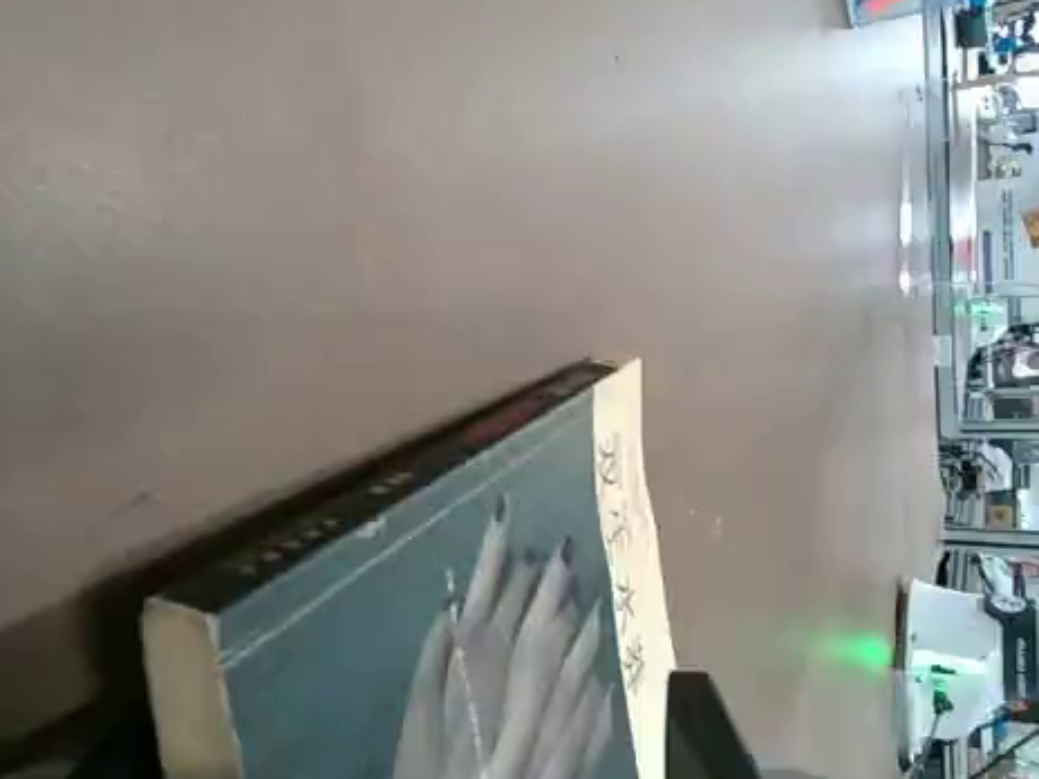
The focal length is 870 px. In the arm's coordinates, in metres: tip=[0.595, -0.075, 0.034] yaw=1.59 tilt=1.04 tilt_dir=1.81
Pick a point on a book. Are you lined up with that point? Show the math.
Book: pixel (410, 686)
Spot straight below the gripper: (413, 685)
Offset right in the image ≈ -0.001 m
Offset up in the image ≈ 0.000 m
Image right, in the arm's axes = (cos(yaw), sin(yaw)) = (cos(1.59), sin(1.59)) = (-0.019, 1.000)
Image up, in the arm's axes = (-sin(yaw), cos(yaw)) = (-1.000, -0.019)
Move = offset right × image right + offset up × image up = -0.001 × (-0.019, 1.000) + 0.000 × (-1.000, -0.019) = (0.000, -0.001) m
New position = tip + move = (0.595, -0.075) + (0.000, -0.001) = (0.595, -0.076) m
Distance to move = √(0.000² + (-0.001)²) = 0.001 m
Lined up (within 0.02 m)? 0.001 < 0.02, so yes
